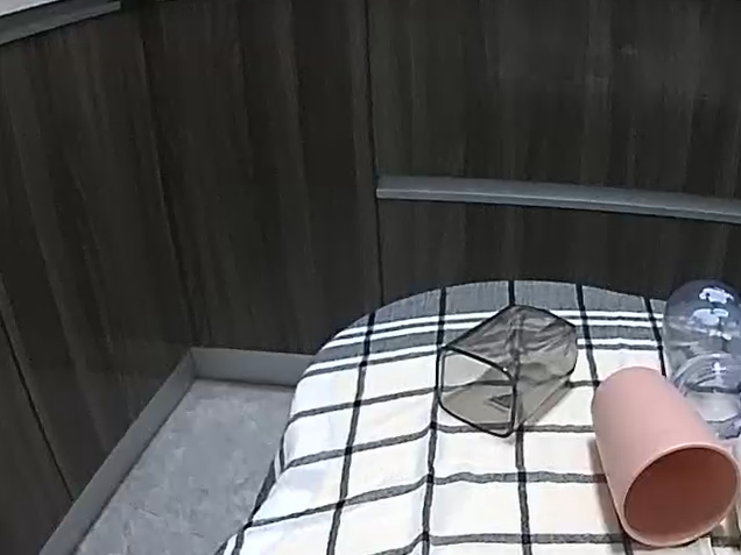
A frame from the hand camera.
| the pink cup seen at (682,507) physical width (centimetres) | 6.8 |
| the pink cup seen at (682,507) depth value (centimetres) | 41.4 |
